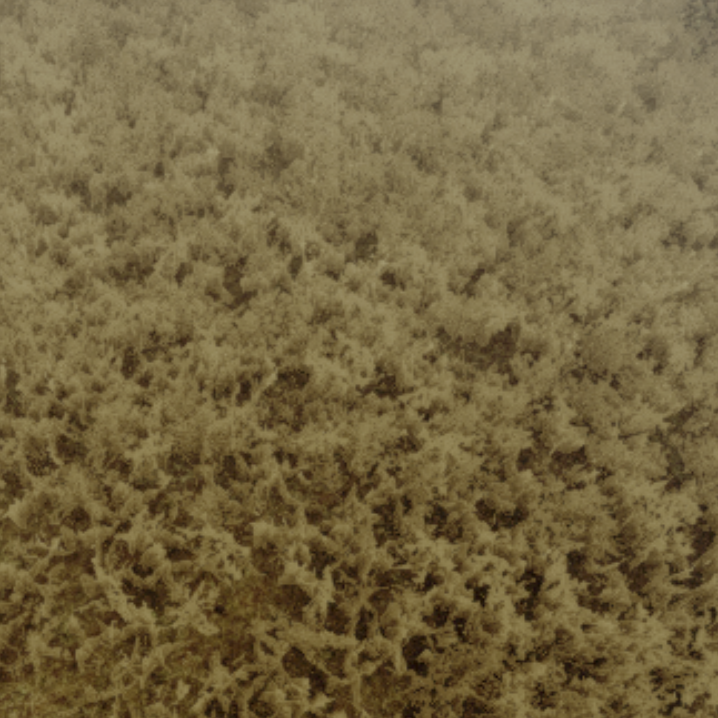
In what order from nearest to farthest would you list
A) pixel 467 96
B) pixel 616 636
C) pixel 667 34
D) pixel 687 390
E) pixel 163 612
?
1. pixel 163 612
2. pixel 616 636
3. pixel 687 390
4. pixel 467 96
5. pixel 667 34

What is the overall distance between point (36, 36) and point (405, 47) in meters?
4.52

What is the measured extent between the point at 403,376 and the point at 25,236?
3.74 metres

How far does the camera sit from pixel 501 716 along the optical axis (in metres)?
5.43

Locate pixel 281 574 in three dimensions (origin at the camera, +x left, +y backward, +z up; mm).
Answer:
(668, -5835, -1830)

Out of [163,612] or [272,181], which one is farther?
[272,181]

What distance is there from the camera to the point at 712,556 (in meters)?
6.86

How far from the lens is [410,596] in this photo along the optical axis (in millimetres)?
5675

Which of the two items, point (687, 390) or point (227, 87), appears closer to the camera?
point (687, 390)

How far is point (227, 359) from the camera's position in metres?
6.36

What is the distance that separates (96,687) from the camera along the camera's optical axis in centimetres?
497

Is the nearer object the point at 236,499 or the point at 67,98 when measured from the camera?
the point at 236,499

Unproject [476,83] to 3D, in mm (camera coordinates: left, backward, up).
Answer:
(-1527, -9891, 3618)

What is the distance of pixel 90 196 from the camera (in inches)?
296

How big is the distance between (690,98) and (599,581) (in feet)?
25.9

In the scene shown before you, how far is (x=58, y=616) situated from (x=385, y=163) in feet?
20.0

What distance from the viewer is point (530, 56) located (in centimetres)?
1053

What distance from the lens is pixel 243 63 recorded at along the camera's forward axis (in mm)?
8383

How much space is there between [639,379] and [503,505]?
2.44 meters

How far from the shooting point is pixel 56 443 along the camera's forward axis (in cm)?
592

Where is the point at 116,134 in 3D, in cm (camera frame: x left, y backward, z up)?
(247, -724, 224)

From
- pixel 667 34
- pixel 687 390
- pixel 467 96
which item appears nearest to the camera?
pixel 687 390

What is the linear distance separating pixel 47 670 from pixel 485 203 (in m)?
6.75
